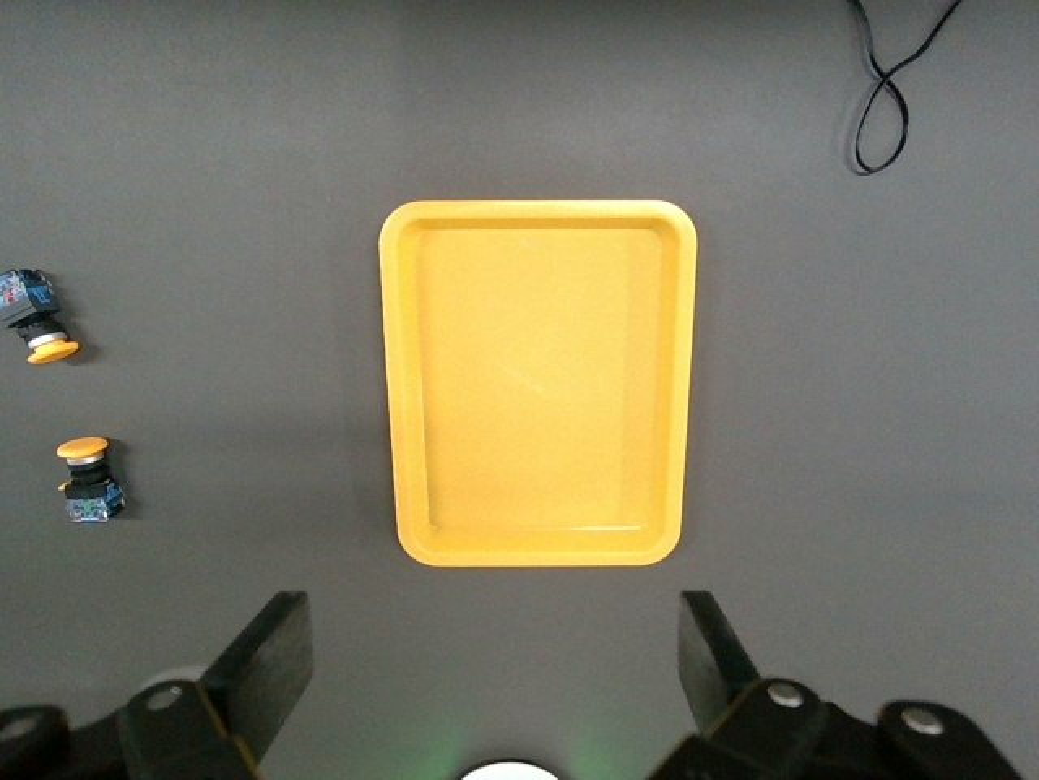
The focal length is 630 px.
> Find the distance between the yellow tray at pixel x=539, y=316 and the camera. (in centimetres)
Somewhere near 56.1 centimetres.
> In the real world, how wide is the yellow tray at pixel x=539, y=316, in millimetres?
Roughly 263 millimetres.
